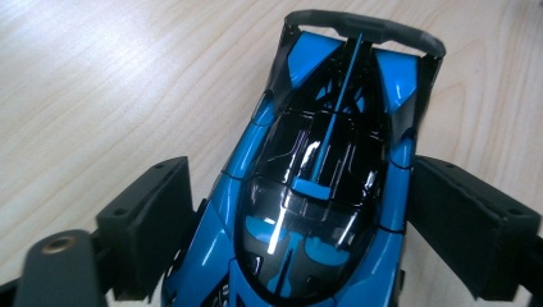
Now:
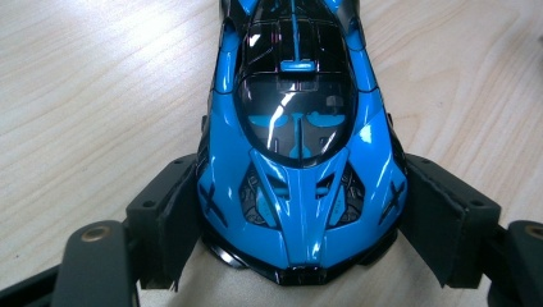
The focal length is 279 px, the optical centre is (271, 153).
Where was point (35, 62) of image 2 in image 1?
[99, 83]
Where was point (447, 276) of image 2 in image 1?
on the gripper
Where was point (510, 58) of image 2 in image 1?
[521, 24]
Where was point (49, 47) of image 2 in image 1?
[107, 68]
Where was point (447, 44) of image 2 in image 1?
[466, 18]
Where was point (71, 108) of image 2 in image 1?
[153, 121]
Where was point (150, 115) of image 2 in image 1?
[231, 117]
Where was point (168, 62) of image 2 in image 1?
[228, 66]
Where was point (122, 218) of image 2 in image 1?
hidden
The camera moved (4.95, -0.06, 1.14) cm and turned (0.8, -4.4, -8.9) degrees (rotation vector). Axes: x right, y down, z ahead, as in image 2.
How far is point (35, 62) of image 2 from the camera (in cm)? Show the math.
In image 1: (99, 83)
Lens distortion: small
With the camera's turn undone = (99, 83) rotated by (-0.8, 4.4, 8.9) degrees = (140, 67)
Parallax in x = 140 - 35 = 105 px
Pixels from centre = 140 - 271 = -131 px
Depth = (focal length × move right - pixels from centre × move ahead) / parallax = (279 × 4.95 - (-131) × 1.14) / 105 = (1381.05 - (-149.34)) / 105 = 1530.39 / 105 = 14.6 cm
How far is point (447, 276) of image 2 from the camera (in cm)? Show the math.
In image 1: it moves with the camera, so can't triangulate
Depth by eye ≈ 6.6 cm
